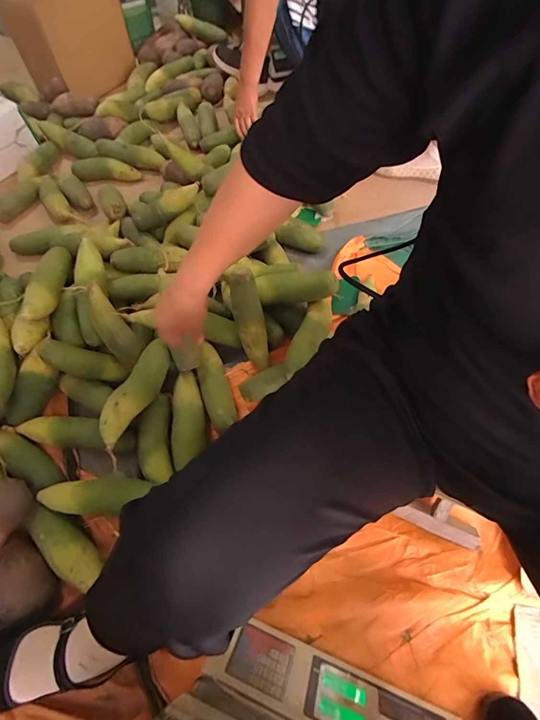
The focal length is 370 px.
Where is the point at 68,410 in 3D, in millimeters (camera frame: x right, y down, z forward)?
(-390, 98, 718)

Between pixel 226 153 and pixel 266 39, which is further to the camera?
pixel 226 153

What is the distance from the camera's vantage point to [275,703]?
446 millimetres

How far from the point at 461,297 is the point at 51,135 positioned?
139.8cm

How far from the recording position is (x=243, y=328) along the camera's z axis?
709mm

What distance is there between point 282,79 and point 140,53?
0.584 m

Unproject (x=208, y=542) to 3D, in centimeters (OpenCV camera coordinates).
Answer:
(-4.0, 11.8, 24.0)

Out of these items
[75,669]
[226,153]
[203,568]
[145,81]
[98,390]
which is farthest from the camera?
[145,81]

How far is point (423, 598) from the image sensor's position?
1.787 ft

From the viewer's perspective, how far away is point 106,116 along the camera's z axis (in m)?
1.201

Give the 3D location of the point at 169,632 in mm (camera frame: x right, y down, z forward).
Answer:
(-62, 168, 228)

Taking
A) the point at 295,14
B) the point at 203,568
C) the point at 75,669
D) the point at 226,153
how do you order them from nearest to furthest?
the point at 203,568
the point at 75,669
the point at 295,14
the point at 226,153

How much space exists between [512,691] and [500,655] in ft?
0.125

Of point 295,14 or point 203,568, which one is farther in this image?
point 295,14

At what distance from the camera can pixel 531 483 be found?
0.280 m

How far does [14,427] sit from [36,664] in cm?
38.1

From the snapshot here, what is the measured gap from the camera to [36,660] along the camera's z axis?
463 millimetres

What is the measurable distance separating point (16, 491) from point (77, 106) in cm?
128.8

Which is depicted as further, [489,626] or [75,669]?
[489,626]

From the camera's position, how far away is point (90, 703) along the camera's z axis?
502 mm

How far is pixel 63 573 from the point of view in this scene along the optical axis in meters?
0.549

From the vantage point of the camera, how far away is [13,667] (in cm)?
45.7

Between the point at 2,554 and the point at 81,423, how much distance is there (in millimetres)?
220
